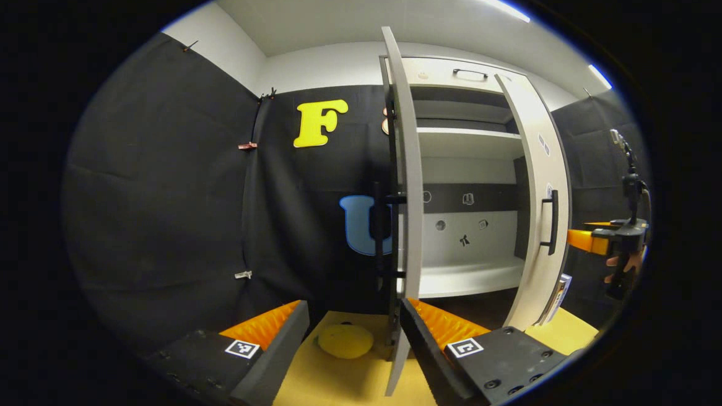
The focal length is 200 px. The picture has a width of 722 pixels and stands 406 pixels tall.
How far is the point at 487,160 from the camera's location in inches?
26.26

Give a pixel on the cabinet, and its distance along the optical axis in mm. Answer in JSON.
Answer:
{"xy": [472, 169], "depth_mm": 677}

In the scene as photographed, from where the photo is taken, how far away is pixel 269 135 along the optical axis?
961 millimetres

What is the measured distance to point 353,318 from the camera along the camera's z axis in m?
0.84

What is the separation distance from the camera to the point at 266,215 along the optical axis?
36.00 inches

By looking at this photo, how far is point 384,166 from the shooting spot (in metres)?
0.94

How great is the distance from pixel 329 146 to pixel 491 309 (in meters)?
1.12

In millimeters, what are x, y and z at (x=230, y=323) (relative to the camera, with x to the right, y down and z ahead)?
(-591, 618, 588)

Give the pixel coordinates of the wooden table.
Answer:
(342, 392)

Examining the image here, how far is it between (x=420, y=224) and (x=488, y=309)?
0.71 meters

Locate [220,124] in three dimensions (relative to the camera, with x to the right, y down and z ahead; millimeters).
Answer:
(-653, -429, 684)

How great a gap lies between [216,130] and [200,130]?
0.10m

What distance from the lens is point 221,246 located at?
2.258ft

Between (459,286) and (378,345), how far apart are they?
16.58 inches

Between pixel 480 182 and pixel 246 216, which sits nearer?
pixel 480 182

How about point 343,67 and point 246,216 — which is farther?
point 343,67

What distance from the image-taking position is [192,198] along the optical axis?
55.6 cm

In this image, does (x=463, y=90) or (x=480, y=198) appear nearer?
(x=463, y=90)

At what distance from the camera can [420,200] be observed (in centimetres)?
18.8

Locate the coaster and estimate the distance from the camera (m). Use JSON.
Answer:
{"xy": [345, 340], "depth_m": 0.539}
